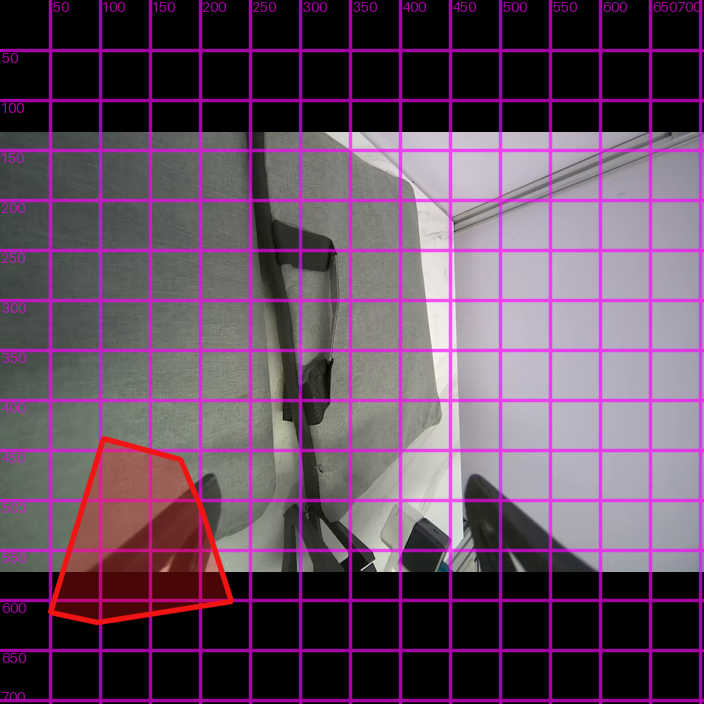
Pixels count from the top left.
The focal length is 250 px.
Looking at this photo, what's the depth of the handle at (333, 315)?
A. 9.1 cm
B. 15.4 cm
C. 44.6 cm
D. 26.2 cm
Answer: D. 26.2 cm
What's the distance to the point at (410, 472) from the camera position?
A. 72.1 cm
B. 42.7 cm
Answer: B. 42.7 cm
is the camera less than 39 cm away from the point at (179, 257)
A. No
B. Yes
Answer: B. Yes
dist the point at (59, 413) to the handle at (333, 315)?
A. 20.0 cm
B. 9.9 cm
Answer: A. 20.0 cm
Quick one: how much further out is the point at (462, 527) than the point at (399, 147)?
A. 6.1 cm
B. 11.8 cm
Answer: B. 11.8 cm
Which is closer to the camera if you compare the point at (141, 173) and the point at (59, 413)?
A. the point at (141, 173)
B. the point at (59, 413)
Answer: B. the point at (59, 413)
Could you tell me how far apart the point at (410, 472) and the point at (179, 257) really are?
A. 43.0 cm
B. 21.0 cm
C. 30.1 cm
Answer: A. 43.0 cm
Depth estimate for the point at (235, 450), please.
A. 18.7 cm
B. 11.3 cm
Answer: A. 18.7 cm
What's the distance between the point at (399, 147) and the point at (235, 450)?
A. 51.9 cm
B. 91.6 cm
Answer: A. 51.9 cm
